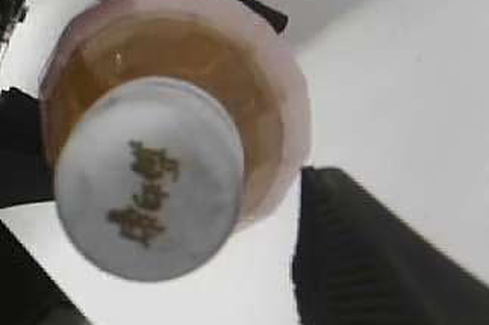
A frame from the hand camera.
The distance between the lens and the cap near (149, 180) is 110 millimeters.
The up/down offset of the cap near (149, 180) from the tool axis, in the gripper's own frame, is 13 millimeters up.
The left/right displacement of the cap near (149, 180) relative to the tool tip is 3 millimeters right.
